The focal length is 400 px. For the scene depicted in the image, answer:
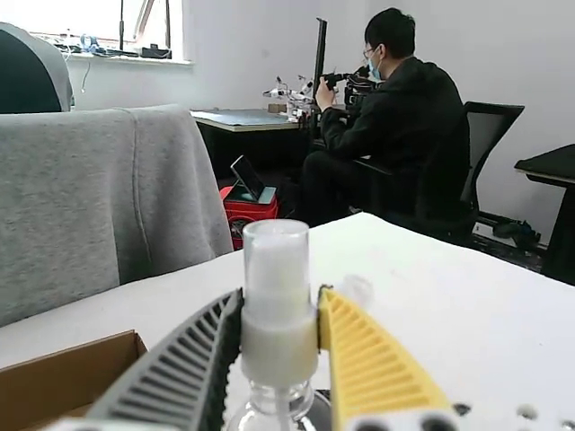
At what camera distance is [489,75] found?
2.35 metres

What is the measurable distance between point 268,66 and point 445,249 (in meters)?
2.56

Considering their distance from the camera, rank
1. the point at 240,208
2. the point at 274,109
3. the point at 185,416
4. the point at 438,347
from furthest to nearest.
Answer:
1. the point at 274,109
2. the point at 240,208
3. the point at 438,347
4. the point at 185,416

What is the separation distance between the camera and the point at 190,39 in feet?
8.39

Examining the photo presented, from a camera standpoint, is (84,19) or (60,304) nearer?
(60,304)

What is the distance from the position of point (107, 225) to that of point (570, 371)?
1.644 feet

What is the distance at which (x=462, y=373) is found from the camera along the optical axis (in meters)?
0.37

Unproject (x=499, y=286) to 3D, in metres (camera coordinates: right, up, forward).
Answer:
(0.269, -0.089, 0.519)

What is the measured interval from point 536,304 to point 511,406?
7.76 inches

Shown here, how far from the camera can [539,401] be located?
1.112ft

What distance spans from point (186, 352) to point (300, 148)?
98.12 inches

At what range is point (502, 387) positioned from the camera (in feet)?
1.16

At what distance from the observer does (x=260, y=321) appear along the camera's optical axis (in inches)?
4.41

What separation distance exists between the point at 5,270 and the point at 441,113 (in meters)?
1.50

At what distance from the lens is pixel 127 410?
0.255 ft

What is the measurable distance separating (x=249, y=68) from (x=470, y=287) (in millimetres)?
2614

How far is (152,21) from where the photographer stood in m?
2.46

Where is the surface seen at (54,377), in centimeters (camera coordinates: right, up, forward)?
(-16.9, -11.6, 29.2)

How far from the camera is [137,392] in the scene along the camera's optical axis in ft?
0.27

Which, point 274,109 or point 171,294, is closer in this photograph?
point 171,294

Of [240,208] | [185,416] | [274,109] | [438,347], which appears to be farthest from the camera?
[274,109]

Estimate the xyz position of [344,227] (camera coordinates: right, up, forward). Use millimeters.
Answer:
(92, -18, 664)

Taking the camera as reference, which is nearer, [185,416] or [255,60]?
[185,416]
